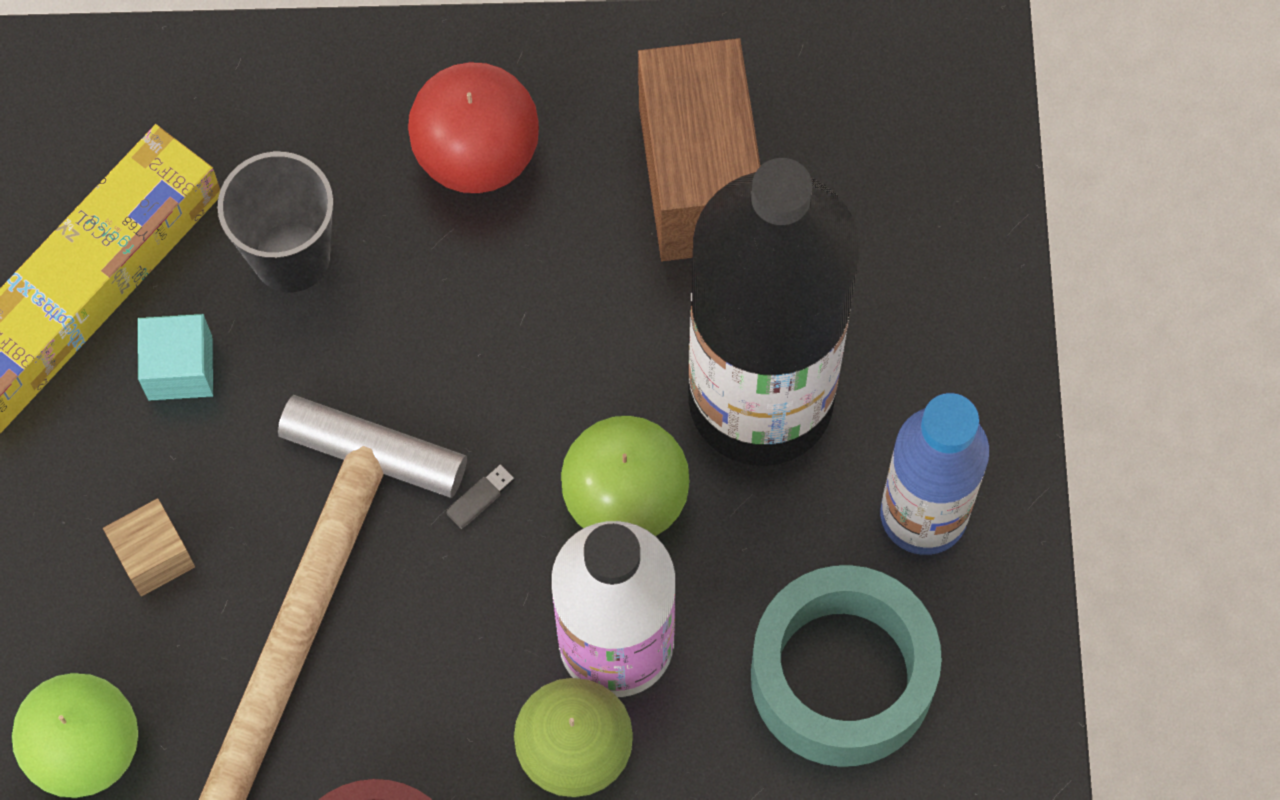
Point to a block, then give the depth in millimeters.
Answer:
(693, 132), 1716 millimeters

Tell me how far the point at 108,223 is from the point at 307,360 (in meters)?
0.144

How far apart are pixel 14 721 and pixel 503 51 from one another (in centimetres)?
51.7

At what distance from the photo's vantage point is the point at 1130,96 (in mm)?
2758

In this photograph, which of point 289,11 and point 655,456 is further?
point 289,11

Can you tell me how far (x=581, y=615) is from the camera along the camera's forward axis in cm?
155.8

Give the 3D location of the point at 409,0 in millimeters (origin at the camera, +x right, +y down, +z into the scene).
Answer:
(-222, -385, 2797)

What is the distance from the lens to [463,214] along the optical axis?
1786mm

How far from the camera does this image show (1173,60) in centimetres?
277.1

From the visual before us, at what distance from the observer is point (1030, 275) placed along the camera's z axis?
1771 mm

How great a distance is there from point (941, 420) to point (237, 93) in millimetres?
526

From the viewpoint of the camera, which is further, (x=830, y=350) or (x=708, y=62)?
(x=708, y=62)

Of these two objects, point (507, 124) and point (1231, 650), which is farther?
point (1231, 650)

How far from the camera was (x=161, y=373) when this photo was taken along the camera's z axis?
1.710 m

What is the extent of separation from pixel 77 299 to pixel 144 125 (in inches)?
5.60

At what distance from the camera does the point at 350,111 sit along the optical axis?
1.811 meters

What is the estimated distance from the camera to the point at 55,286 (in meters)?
1.726

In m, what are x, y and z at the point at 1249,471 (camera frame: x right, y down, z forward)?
(0.553, 0.065, 2.630)
